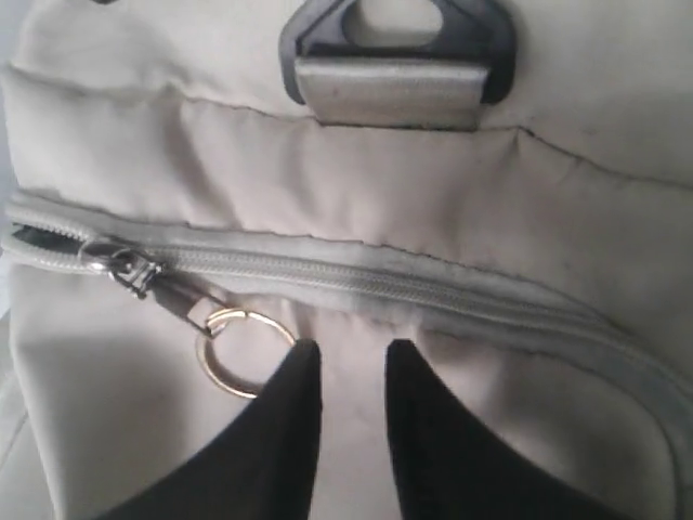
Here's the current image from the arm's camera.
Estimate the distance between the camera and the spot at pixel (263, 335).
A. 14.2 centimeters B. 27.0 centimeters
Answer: A
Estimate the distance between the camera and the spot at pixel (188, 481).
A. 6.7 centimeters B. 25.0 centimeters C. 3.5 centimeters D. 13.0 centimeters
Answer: A
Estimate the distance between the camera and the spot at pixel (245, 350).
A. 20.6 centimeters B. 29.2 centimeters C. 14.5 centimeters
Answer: C
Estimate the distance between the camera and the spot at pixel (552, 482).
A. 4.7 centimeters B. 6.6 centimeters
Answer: B
